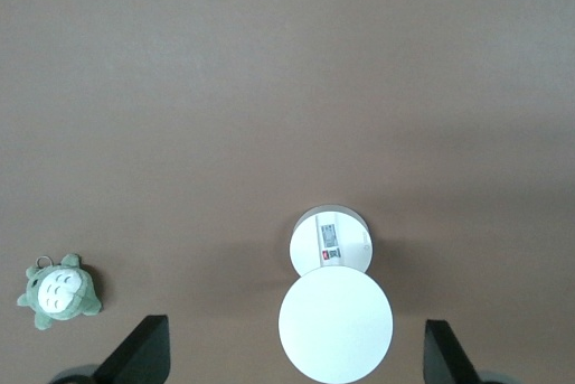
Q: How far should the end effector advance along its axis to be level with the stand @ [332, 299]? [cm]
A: about 27.8 centimeters
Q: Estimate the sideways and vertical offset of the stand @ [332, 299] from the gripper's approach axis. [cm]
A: 1.8 centimeters right, 8.5 centimeters down
